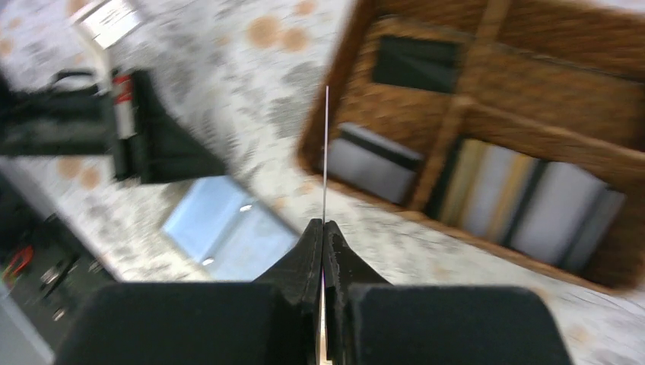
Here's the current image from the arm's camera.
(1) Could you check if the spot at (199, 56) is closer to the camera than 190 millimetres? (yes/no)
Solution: no
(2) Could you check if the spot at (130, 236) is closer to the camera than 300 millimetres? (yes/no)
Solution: no
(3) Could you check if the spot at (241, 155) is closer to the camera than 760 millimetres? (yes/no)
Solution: yes
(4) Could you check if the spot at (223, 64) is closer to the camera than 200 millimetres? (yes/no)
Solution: no
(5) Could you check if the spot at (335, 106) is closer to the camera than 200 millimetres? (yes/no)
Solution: no
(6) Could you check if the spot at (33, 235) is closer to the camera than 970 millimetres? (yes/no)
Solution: yes
